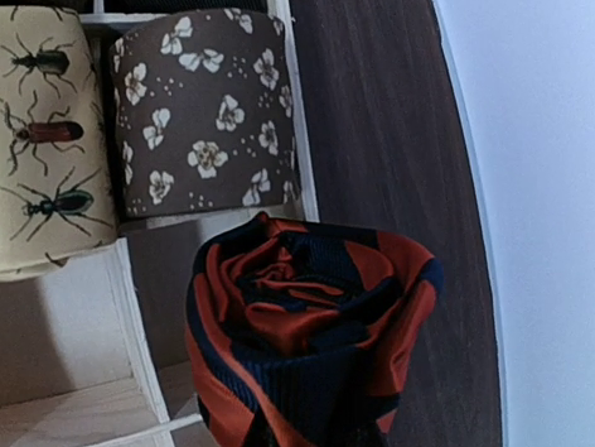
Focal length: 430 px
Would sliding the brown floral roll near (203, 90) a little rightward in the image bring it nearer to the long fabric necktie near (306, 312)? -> yes
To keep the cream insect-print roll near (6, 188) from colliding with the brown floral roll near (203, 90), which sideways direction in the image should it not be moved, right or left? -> right
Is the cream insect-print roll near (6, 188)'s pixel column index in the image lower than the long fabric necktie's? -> yes
